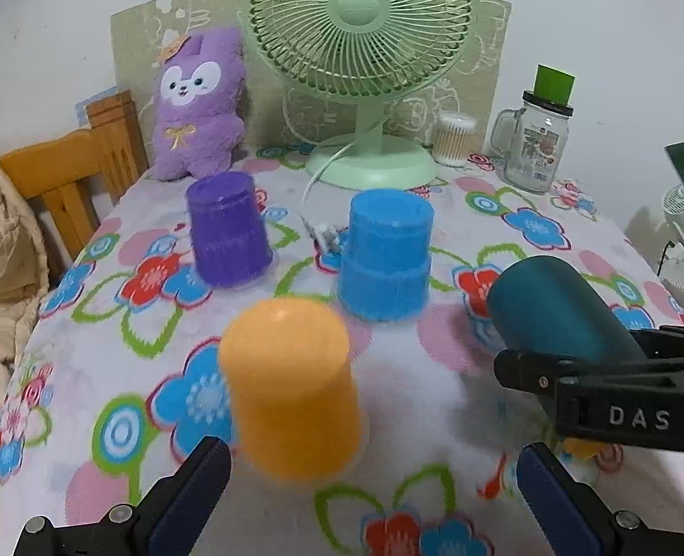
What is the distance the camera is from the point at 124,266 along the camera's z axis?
1.007 ft

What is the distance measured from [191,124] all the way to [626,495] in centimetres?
57.0

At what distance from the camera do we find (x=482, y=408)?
194mm

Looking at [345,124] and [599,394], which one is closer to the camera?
[599,394]

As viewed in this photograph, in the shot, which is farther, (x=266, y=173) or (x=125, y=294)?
(x=266, y=173)

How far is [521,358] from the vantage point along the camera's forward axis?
0.145m

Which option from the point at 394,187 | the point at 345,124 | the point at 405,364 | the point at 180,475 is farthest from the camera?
the point at 345,124

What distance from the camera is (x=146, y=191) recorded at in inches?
17.10

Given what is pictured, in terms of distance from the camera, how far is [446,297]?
270mm

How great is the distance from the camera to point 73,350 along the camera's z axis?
22.7 cm

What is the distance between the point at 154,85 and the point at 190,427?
0.515 meters

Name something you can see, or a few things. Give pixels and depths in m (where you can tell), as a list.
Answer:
- floral tablecloth (424, 540): 0.136 m
- worktop (98, 376): 0.210 m
- wooden chair (74, 170)
- green desk fan (364, 43): 0.268 m
- purple plush rabbit (198, 105): 0.390 m
- glass handled jar (538, 141)

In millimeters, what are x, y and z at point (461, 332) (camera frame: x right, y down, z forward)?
(86, 38, 242)

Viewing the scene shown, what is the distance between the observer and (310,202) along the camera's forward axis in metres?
0.387

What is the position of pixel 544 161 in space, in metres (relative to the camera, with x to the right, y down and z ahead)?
(0.268, -0.172, 0.407)

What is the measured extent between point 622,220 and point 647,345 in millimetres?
713

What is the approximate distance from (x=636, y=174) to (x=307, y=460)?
838mm

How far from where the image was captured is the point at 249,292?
274 millimetres
